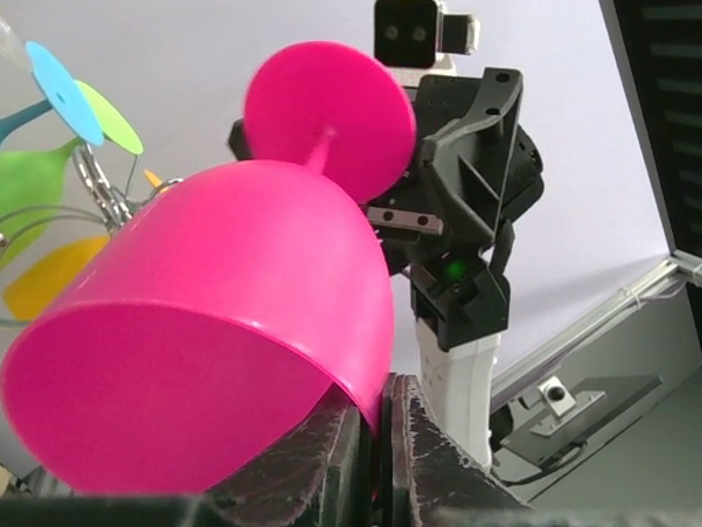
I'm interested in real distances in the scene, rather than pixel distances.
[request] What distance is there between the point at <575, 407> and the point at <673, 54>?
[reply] ~197 cm
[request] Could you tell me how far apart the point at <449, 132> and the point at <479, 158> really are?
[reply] ~6 cm
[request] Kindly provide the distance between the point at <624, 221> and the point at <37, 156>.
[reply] ~77 cm
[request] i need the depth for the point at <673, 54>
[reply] ~225 cm
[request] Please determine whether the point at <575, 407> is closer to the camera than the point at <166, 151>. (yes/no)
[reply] no
